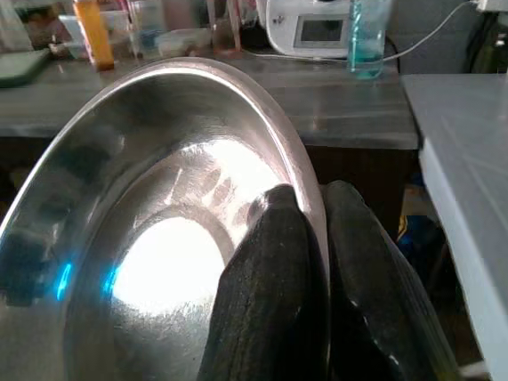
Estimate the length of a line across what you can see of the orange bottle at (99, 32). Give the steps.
Physical size ≈ 5.1 cm
Endpoints: (85, 38), (107, 30)
Apparent size = √((107 - 85)² + (38 - 30)²) = 23 px
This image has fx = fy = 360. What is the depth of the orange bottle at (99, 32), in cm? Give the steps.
Distance from the camera = focal length · physical size / apparent size = 360 · 5.1 / 23 = 79.8 cm
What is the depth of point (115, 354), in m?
0.150
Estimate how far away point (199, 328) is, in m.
0.128
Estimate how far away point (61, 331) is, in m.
0.159
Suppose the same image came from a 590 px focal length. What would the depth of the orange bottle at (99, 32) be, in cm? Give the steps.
Distance from the camera = focal length · physical size / apparent size = 590 · 5.1 / 23 = 130.8 cm
